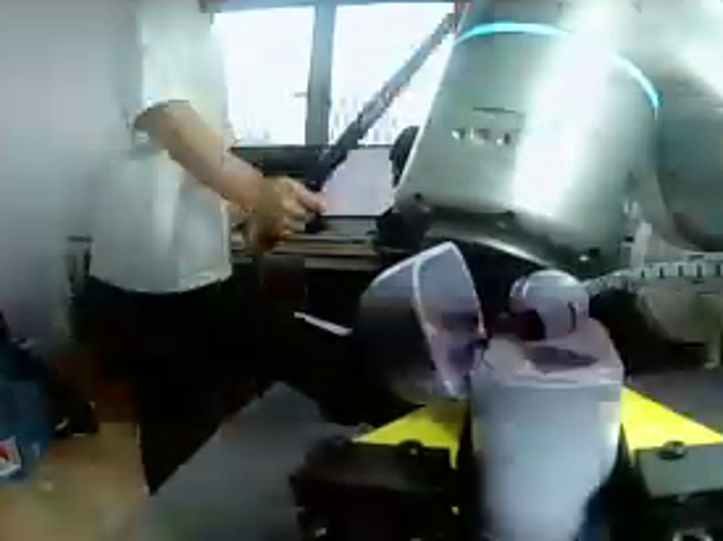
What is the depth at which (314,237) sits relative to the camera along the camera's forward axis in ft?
8.19

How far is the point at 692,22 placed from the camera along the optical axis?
0.581 ft

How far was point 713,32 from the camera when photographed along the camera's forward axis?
17.6cm

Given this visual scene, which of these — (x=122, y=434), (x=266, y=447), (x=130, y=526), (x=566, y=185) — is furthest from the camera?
(x=122, y=434)

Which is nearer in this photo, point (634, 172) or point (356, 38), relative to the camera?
point (634, 172)

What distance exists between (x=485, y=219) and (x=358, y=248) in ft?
6.92

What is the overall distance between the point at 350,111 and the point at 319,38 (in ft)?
1.59

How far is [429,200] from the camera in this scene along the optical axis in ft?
0.65

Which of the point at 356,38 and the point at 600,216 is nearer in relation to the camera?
the point at 600,216

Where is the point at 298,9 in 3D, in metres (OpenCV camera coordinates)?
(-0.448, -1.490, 3.010)

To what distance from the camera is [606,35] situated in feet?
0.59

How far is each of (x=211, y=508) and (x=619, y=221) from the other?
1.190 ft

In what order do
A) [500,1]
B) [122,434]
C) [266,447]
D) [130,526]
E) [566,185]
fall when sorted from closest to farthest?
1. [566,185]
2. [500,1]
3. [130,526]
4. [266,447]
5. [122,434]

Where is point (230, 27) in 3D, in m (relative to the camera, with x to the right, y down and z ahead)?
(-0.889, -1.416, 3.126)

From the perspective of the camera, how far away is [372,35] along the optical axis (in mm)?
2919

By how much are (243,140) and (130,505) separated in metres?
2.16

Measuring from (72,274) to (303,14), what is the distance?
1933mm

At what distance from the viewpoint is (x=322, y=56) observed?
9.813ft

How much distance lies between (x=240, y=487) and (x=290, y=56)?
9.755 ft

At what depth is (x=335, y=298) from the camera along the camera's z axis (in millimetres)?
2355

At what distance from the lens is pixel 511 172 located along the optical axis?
0.18 meters

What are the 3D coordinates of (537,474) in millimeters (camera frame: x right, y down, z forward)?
(28, 36, 89)

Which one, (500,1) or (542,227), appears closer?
(542,227)
